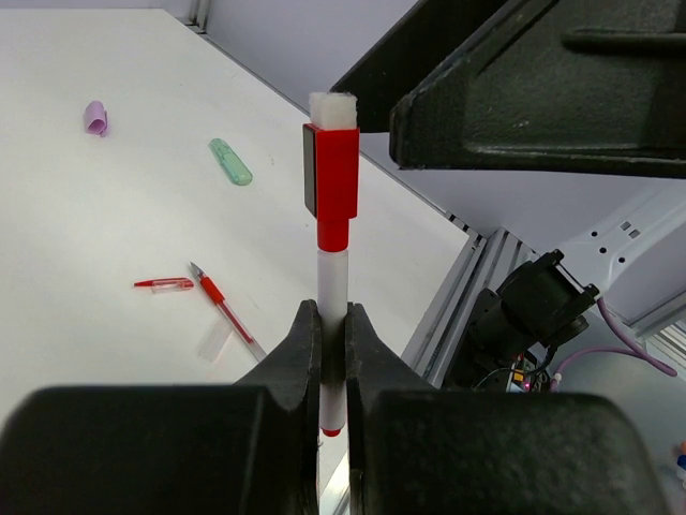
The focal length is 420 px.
Between the surface at (238, 226) and the surface at (60, 341), how far is it?
A: 13.8 cm
B: 8.8 cm
C: 33.8 cm
D: 21.6 cm
Answer:
D: 21.6 cm
Which lies at a shorter distance from the camera: the surface at (598, 33) or the surface at (262, 103)?
A: the surface at (598, 33)
B: the surface at (262, 103)
Answer:
A: the surface at (598, 33)
How far from the surface at (262, 103) is the surface at (368, 208)?
A: 26.3 cm
B: 16.8 cm
Answer:
A: 26.3 cm
What is the depth value of the surface at (448, 292)?
A: 32.6 cm
B: 18.3 cm
C: 58.2 cm
Answer:
C: 58.2 cm
From the camera's point of view, which is nearer: the surface at (60, 341) or the surface at (368, 208)?
A: the surface at (368, 208)
B: the surface at (60, 341)
Answer:
B: the surface at (60, 341)
